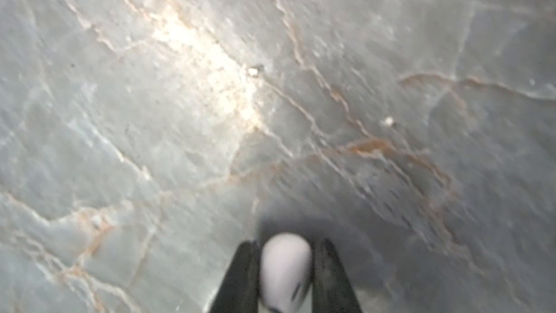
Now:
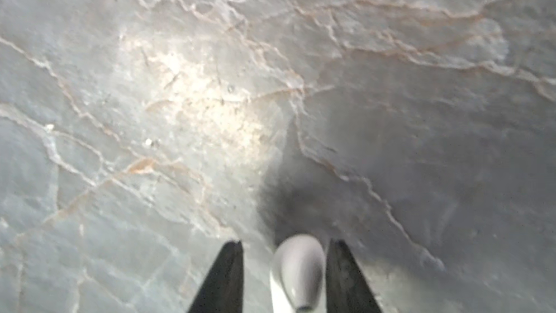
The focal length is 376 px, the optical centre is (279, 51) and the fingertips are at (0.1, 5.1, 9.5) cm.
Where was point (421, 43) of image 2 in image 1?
out of view
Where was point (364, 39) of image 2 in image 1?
out of view
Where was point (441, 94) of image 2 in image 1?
out of view
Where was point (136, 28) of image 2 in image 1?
out of view
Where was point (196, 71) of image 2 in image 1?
[491, 49]
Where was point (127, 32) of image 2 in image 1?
out of view
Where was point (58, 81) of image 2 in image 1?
[285, 17]
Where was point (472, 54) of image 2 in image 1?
out of view
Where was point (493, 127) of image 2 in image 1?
out of view
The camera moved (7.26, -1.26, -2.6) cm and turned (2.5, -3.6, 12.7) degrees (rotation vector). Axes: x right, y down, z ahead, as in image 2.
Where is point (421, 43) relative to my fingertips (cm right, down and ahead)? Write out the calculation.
In image 1: out of view, so can't triangulate
Depth by eye ≈ 9.0 cm
Right of the camera = (x - centre x) * depth / focal length = (421 - 279) * 9.0 / 376 = 3.4 cm
Down from the camera = (y - centre y) * depth / focal length = (43 - 51) * 9.0 / 376 = -0.2 cm
From the fingertips = (right, down, depth) - fingertips = (3.4, -0.2, 9.0) - (0.1, 5.1, 9.5) = (3.3, -5.3, -0.5) cm
Between the fingers? no
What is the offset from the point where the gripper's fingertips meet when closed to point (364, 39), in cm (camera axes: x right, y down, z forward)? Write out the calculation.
In image 1: out of view, so can't triangulate
Depth by eye ≈ 9.3 cm
Right of the camera = (x - centre x) * depth / focal length = (364 - 279) * 9.3 / 376 = 2.1 cm
Down from the camera = (y - centre y) * depth / focal length = (39 - 51) * 9.3 / 376 = -0.3 cm
From the fingertips = (right, down, depth) - fingertips = (2.1, -0.3, 9.3) - (0.1, 5.1, 9.5) = (2.0, -5.4, -0.2) cm
Between the fingers? no
